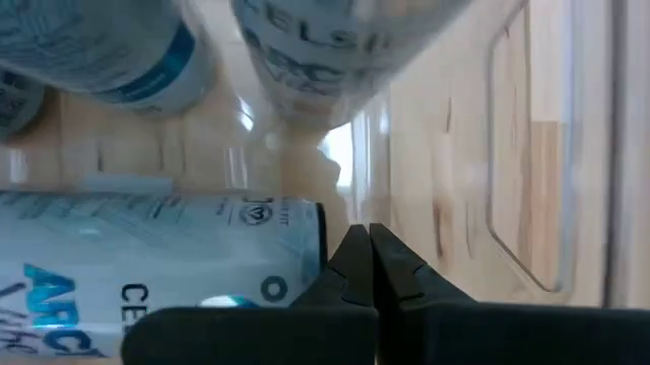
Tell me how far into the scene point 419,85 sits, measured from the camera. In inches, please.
Maybe 6.4 inches.

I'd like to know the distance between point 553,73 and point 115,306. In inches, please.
~8.5 inches

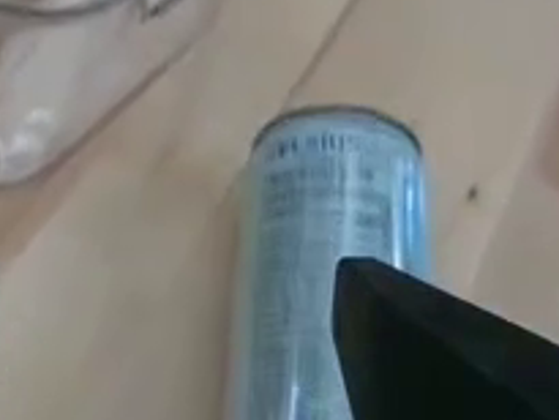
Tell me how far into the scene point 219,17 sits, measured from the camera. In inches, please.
Maybe 13.9 inches.

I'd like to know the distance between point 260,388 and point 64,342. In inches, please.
~2.6 inches

